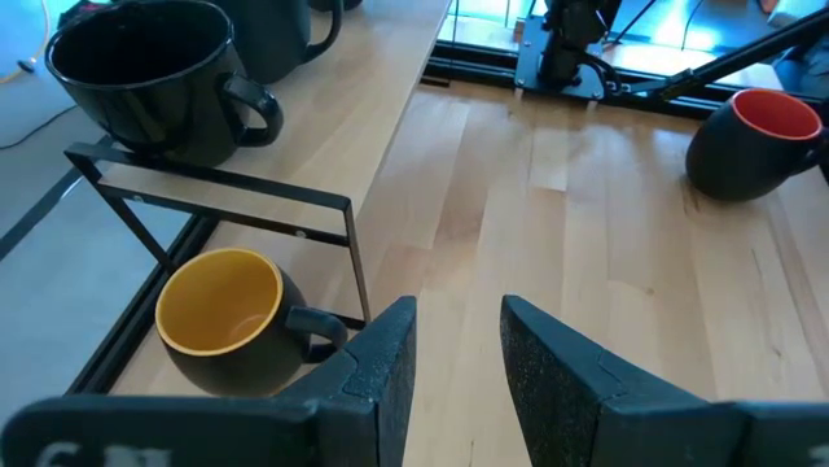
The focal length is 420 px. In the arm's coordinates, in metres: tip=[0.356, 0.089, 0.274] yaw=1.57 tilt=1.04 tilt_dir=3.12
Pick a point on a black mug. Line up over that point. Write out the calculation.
Black mug: at (143, 60)
Where the gripper would land: below the picture
Offset right in the picture ≈ -0.201 m
Offset up in the picture ≈ 0.225 m
Picture right, in the arm's axes = (cos(yaw), sin(yaw)) = (cos(1.57), sin(1.57)) = (0.001, 1.000)
Picture up, in the arm's axes = (-sin(yaw), cos(yaw)) = (-1.000, 0.001)
Move = offset right × picture right + offset up × picture up = -0.201 × (0.001, 1.000) + 0.225 × (-1.000, 0.001) = (-0.225, -0.201) m
Goal = tip + move = (0.356, 0.089) + (-0.225, -0.201) = (0.131, -0.112) m
Length of the move = √((-0.225)² + (-0.201)²) = 0.302 m
Already lined up (within 0.02 m)? 0.302 ≥ 0.02, so no
